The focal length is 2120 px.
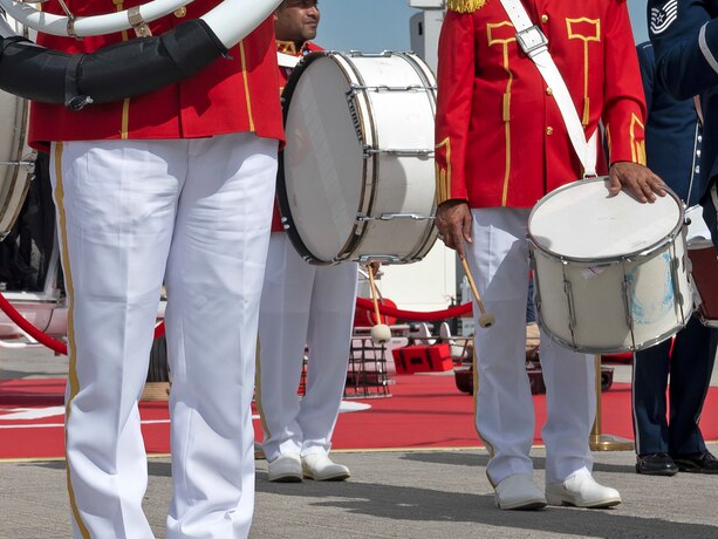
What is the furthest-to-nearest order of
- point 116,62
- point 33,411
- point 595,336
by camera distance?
point 33,411
point 595,336
point 116,62

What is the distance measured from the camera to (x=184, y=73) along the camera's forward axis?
4366 mm

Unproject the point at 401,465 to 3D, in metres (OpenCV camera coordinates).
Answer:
(0.19, 0.90, 9.95)

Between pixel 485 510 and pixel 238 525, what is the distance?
10.5 ft

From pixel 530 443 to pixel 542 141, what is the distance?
44.5 inches

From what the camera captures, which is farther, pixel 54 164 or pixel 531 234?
pixel 531 234

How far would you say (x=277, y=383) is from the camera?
987 centimetres

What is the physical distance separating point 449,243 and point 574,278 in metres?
0.72

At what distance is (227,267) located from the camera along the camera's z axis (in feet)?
15.2

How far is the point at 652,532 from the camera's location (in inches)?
276

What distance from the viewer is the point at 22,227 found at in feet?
34.3

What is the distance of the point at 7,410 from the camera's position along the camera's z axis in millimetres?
13970

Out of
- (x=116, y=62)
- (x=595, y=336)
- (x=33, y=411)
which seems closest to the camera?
(x=116, y=62)

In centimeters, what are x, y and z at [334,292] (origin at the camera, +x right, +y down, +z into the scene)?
(-12, 11, 1002)

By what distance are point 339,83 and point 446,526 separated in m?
2.67

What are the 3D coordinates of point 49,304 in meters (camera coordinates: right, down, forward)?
(-2.15, 0.25, 14.69)

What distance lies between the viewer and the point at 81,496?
4.62 m

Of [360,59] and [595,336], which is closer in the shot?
[595,336]

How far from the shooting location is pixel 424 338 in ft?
67.9

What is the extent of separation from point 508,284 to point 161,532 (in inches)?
74.9

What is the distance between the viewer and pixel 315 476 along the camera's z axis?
30.2ft

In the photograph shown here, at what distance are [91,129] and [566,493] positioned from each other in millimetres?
3930

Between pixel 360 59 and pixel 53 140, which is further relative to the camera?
pixel 360 59
